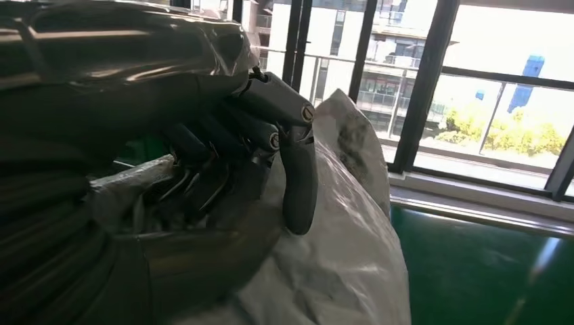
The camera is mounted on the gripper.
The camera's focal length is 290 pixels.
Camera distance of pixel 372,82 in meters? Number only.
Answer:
1.93
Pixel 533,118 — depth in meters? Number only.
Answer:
1.83
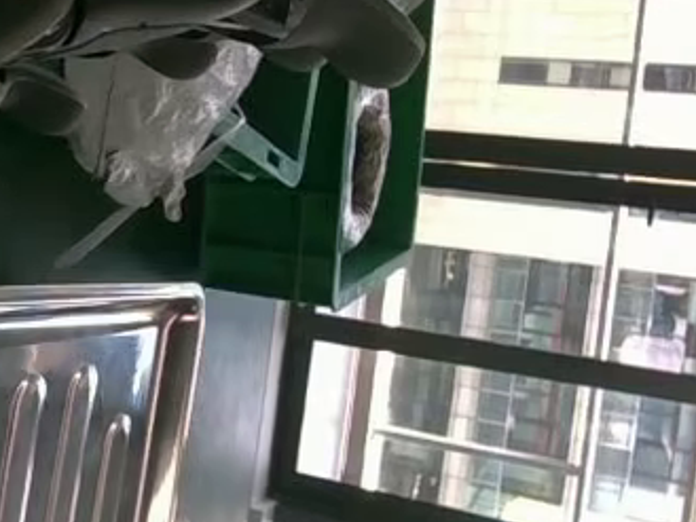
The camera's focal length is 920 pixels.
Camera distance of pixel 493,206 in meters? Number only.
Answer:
2.28
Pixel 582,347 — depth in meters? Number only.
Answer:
2.20
